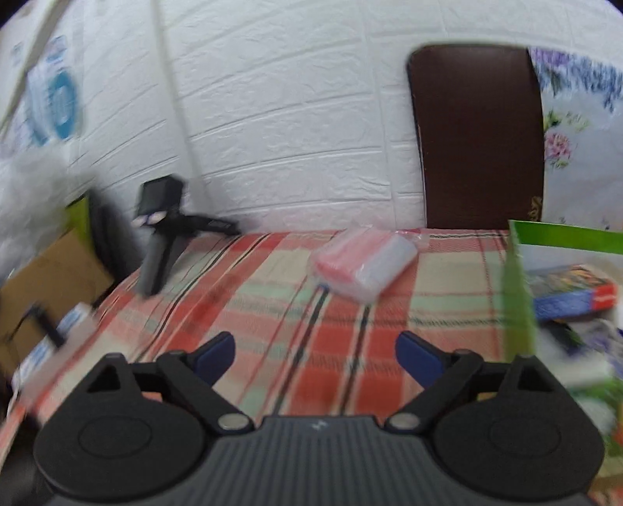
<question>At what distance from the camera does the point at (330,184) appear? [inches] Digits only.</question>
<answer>16.1</answer>
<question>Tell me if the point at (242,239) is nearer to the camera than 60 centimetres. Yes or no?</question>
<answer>yes</answer>
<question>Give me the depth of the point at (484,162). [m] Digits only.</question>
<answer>0.302</answer>
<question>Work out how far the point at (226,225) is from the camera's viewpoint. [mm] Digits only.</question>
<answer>435</answer>
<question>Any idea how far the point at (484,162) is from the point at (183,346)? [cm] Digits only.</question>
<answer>40.6</answer>
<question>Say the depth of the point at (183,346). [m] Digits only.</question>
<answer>0.264</answer>
